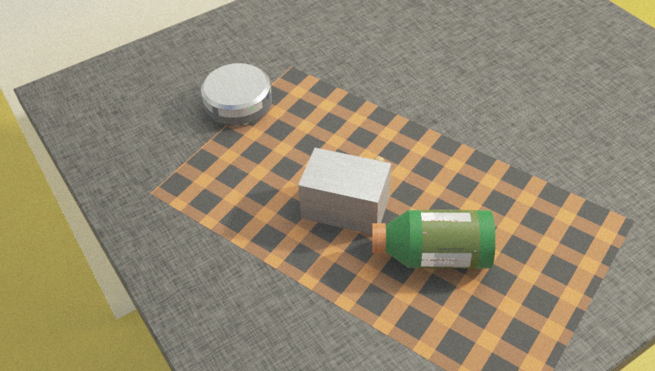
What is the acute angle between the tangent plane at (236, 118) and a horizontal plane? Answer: approximately 90 deg
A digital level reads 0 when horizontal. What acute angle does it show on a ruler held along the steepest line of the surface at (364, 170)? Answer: approximately 0 deg
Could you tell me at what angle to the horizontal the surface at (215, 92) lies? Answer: approximately 0 deg
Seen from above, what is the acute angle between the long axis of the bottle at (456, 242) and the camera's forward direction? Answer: approximately 86 deg
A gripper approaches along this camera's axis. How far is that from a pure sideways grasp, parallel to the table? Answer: approximately 49 deg
